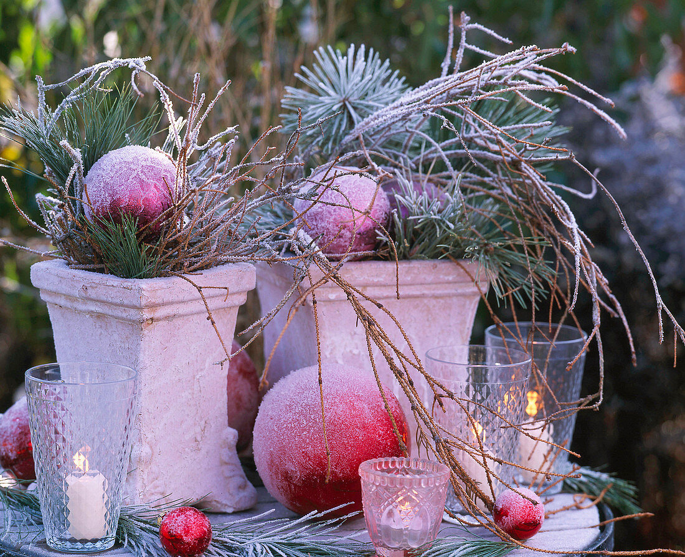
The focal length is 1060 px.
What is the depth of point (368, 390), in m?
0.864
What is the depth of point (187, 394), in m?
0.870
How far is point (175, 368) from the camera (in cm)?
85.6
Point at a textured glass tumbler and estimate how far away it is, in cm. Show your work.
Pixel: (81, 449)
Edges: (80, 552), (81, 362)
Size in pixels = √((81 − 80)² + (552 − 362)²) = 190 px
Physical size ≈ 14.3 cm
Distance from the camera = focal length × physical size ÷ size in pixels = 1060 × 14.3 ÷ 190 = 79.8 cm
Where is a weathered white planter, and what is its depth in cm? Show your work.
Pixel: (162, 369)
Edges: (109, 275), (232, 511)
Size in pixels = √((232 − 109)² + (511 − 275)²) = 266 px
Physical size ≈ 21.6 cm
Distance from the camera = focal length × physical size ÷ size in pixels = 1060 × 21.6 ÷ 266 = 86.1 cm
